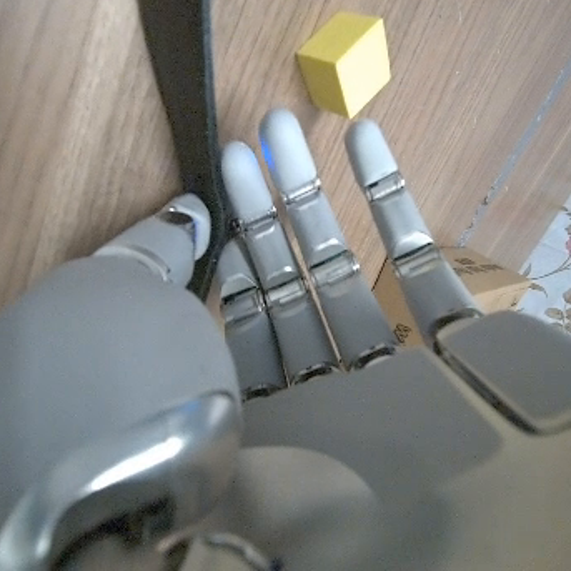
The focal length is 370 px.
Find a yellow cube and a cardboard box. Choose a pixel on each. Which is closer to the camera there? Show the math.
Yellow cube: pixel (342, 57), depth ≈ 14.8 cm
Cardboard box: pixel (498, 287), depth ≈ 29.2 cm
Comparison: 14.8 < 29.2
Answer: yellow cube
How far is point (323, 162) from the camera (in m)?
0.204
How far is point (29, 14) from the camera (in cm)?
10.5
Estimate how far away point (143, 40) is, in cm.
12.5
